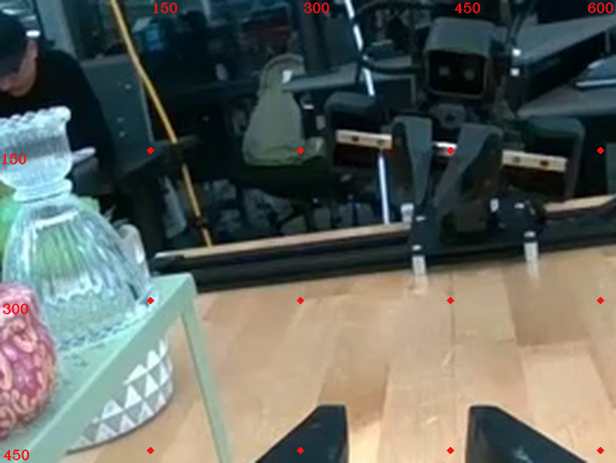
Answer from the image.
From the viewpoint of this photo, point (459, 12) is 589 mm away.
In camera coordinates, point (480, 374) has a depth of 524 mm.
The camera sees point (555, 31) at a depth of 1408 mm.
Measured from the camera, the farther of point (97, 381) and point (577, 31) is point (577, 31).
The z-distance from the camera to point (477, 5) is 588 mm.
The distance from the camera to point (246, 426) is 513 mm.
